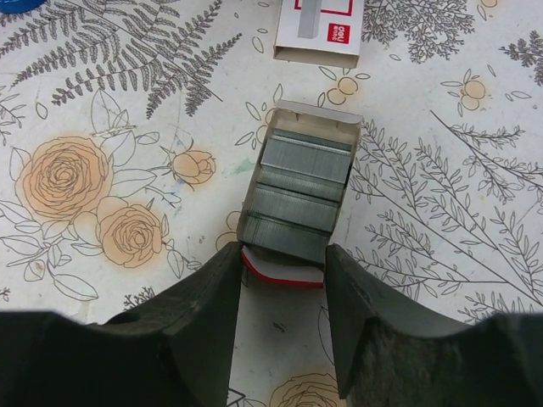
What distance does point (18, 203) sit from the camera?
16.1 centimetres

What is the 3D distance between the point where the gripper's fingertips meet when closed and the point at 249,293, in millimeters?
22

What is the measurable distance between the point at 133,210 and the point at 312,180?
78mm

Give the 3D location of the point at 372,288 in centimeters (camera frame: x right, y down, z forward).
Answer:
(2.6, 2.2, 9.5)

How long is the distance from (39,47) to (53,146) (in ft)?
0.175

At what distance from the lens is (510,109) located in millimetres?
167

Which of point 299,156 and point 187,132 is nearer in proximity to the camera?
point 299,156

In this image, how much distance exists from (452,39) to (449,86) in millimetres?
26

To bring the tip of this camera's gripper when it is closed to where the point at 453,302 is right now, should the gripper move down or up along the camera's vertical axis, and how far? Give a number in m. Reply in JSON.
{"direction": "down", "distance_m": 0.021}

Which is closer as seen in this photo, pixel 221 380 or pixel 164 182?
pixel 221 380

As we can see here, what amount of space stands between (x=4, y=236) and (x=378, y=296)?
6.13 inches

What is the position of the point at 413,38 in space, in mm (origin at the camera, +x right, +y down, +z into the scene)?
(70, -81, 177)

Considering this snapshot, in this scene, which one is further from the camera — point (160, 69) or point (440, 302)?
point (160, 69)

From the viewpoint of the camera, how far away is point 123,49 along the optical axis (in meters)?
0.179

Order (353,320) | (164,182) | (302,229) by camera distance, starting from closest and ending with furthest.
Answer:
(353,320) → (302,229) → (164,182)

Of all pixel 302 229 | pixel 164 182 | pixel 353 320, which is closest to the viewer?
pixel 353 320

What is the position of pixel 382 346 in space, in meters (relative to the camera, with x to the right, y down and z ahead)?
(0.018, 0.024, 0.059)

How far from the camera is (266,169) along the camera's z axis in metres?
0.147

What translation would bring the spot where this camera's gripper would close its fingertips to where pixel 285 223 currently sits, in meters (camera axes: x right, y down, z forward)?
(0.001, -0.012, -0.006)

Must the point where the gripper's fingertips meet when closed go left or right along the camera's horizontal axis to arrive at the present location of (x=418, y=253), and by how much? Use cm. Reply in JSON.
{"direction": "right", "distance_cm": 5.7}

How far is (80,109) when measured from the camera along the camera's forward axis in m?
0.172

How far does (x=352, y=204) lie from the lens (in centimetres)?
15.8

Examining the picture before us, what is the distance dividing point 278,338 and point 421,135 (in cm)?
10.9

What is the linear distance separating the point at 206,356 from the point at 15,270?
0.117 metres

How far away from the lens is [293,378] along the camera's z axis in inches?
5.56

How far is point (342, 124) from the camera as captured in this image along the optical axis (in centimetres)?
14.9

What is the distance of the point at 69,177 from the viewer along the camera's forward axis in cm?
16.4
